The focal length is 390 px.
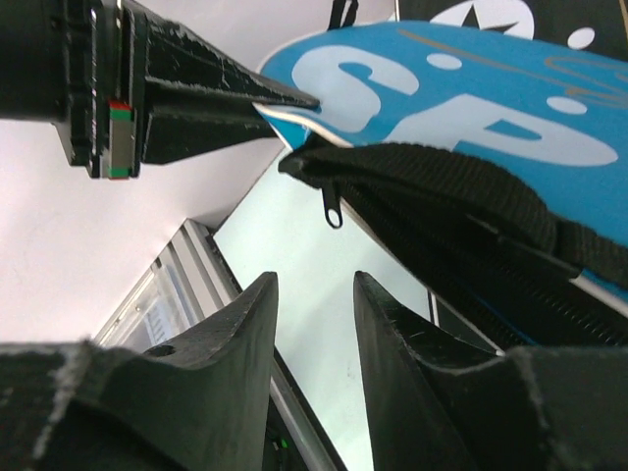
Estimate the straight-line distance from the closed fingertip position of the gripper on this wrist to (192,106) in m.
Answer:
0.09

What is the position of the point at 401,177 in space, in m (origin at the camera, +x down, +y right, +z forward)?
(-0.017, 0.023, 0.104)

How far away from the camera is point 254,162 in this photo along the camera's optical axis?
50.3 cm

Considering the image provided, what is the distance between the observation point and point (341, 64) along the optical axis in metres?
0.21

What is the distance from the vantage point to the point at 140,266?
0.53 meters

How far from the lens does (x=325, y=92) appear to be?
0.618 feet

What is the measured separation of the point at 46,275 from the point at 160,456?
20.34 inches

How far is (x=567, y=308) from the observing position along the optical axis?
88 mm

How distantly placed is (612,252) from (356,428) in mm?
253

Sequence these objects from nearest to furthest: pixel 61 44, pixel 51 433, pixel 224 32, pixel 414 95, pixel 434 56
1. pixel 51 433
2. pixel 61 44
3. pixel 414 95
4. pixel 434 56
5. pixel 224 32

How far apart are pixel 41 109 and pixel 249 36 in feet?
1.04

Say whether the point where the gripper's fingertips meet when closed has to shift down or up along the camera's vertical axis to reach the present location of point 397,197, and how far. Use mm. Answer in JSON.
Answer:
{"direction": "up", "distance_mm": 29}

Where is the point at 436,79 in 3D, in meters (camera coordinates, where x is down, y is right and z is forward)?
(-0.081, 0.060, 0.196)

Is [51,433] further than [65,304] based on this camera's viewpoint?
No

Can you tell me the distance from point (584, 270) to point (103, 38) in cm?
15.8

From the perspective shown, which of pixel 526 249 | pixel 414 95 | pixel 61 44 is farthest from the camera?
pixel 414 95

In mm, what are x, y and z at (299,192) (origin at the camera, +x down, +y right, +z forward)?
(-48, -20, 408)

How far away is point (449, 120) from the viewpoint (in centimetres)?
16.2

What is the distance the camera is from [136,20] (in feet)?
0.42

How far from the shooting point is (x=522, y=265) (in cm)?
9.4

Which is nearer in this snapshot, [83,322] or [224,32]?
[224,32]

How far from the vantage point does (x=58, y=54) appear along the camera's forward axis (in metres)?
0.14

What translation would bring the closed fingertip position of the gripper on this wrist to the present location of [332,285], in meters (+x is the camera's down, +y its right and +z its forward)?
(0.025, 0.014, 0.198)

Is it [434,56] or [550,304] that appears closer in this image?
[550,304]

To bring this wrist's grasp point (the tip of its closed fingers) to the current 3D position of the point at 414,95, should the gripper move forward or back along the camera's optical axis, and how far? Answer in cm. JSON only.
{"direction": "forward", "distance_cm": 3.2}

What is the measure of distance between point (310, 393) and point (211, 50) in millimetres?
274

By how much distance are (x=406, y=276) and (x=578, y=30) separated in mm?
221
